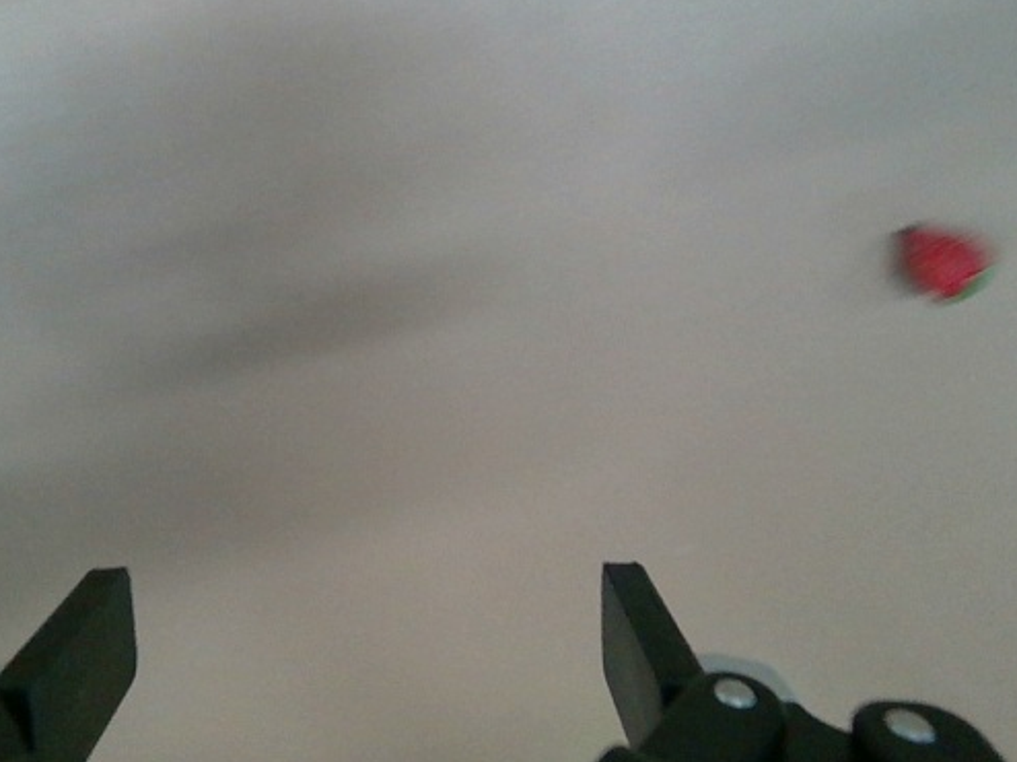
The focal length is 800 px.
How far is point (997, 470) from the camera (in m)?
0.414
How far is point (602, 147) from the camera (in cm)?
35.2
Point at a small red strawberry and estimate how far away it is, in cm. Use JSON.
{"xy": [943, 262], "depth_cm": 35.7}
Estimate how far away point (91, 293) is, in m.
0.380
